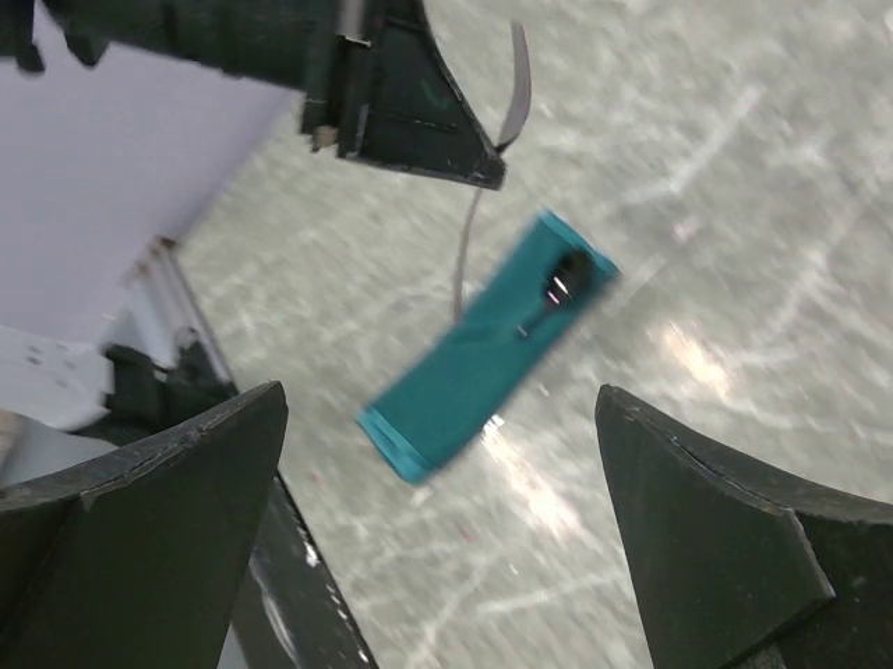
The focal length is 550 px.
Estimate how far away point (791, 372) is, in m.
0.35
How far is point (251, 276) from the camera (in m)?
0.65
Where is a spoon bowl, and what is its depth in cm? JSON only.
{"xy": [571, 273], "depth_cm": 42.0}
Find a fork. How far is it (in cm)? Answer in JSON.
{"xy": [462, 258], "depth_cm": 50.6}
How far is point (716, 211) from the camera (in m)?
0.40
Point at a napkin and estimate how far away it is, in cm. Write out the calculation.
Pixel: (480, 356)
Edge pixels: (385, 460), (584, 239)
Size in pixels = sqrt((584 - 385)^2 + (460 - 239)^2) = 297 px
Actual size: about 24.0 cm
Depth = focal length * actual size / size in pixels = 550 * 24.0 / 297 = 44.4 cm
